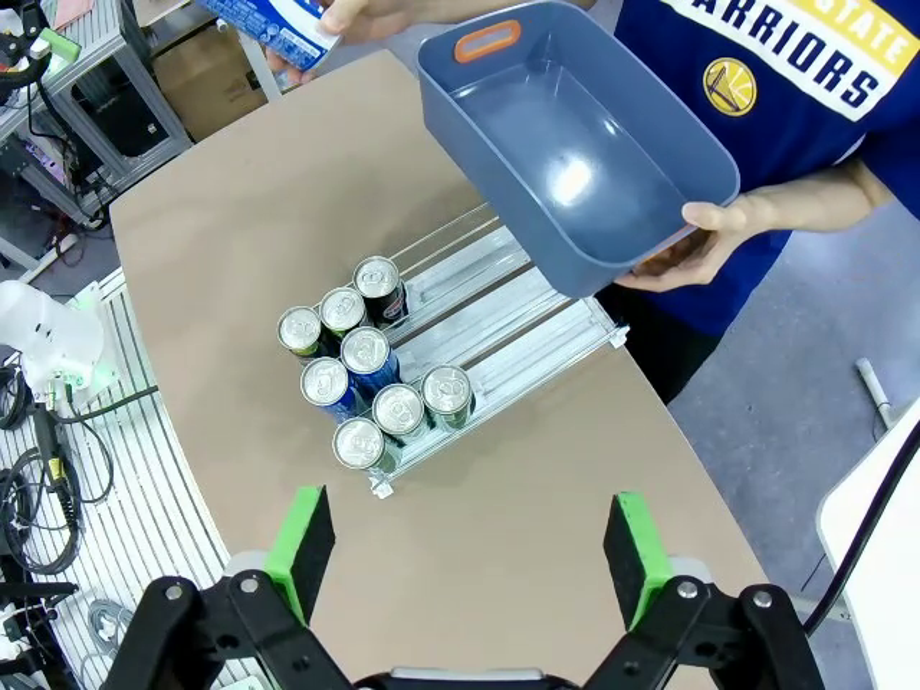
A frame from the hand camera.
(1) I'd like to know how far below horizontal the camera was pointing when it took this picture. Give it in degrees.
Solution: 73
